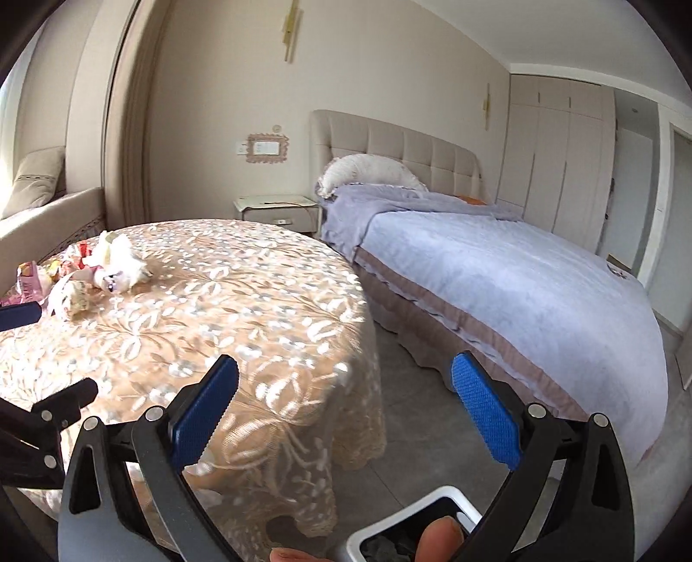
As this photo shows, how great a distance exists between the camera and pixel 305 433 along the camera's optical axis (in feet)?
0.582

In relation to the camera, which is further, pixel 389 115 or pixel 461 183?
pixel 461 183

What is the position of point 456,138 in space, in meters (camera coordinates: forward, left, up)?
(2.219, -1.114, 1.460)

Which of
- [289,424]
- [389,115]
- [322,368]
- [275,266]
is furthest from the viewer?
[389,115]

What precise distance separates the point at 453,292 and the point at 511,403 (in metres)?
0.811

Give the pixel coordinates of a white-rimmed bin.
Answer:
(415,518)

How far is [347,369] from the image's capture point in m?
0.237

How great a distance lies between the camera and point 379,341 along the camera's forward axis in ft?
3.765

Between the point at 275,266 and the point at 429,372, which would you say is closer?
the point at 275,266

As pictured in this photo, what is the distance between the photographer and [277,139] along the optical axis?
1.523 metres

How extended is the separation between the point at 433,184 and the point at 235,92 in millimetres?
1756

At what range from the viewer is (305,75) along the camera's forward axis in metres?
1.377

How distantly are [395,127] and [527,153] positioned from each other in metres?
2.002

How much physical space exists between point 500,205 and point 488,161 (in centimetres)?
65.4

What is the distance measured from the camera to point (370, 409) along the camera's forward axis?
332 millimetres

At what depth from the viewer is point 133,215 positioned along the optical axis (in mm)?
965

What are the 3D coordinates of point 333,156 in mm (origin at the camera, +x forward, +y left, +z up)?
(1622, 84, 845)

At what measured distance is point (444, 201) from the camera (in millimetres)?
1690
